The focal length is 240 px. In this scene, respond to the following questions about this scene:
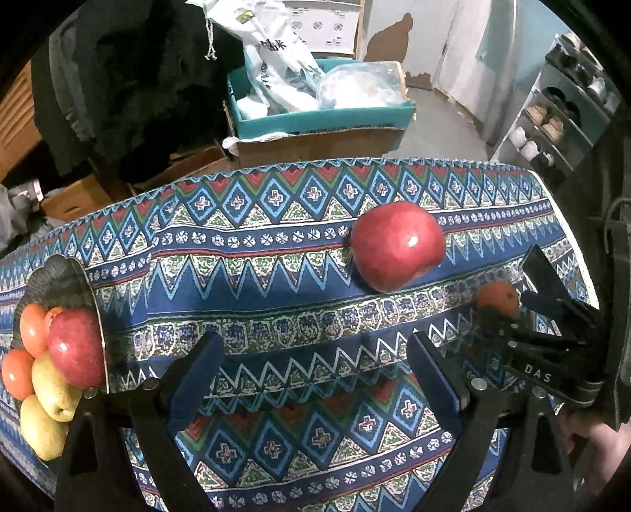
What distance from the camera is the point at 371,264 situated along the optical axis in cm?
16.3

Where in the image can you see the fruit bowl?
(67, 276)

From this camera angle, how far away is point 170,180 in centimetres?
53.5

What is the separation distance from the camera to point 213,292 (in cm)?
16.8

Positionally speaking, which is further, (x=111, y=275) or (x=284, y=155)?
(x=284, y=155)

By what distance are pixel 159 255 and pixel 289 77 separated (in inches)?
15.49

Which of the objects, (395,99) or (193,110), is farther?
(193,110)

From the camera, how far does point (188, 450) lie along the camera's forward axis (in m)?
0.110

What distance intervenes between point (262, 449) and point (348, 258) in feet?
0.550

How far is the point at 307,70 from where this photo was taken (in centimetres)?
35.6

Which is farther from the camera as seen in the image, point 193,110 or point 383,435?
point 193,110

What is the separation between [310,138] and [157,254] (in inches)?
12.89

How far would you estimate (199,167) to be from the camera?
54.3 centimetres

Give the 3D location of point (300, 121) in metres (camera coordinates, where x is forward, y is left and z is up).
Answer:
(0.343, 0.022, 0.234)

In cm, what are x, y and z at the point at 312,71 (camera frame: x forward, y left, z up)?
(37.5, 0.2, 39.3)

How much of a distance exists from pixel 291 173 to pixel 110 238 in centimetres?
21.1

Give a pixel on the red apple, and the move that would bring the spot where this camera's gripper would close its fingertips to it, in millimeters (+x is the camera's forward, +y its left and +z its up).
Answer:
(398, 246), offset (19, -55, 47)

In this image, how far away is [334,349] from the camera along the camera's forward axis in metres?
0.175

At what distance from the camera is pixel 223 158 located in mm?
533
